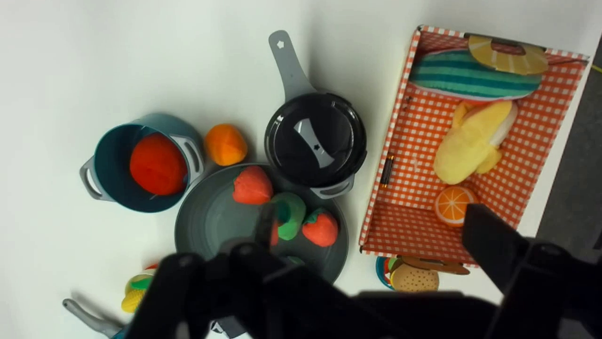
Prompt: If the orange-red roundish plushie were stacked directly on top of the burger, which way would the orange-red roundish plushie have to shift sideways in the image: left or right?
Response: right

Prompt: Sorting the image centre and the orange-red roundish plushie by x ascending, which comes first, the object or the centre?
Response: the object

Prompt: Is the horizontal gap from the burger to the left edge bigger than half the image width?
Response: yes

Prompt: If the round dark gray plate seen at (207, 213) gets towed away from the middle of the image, which side goes last, right or left?
Response: right

Prompt: Cropping away the half of the image with the part of the blue-teal pot seen at (171, 123), which half would be kept, left or right?
Response: right

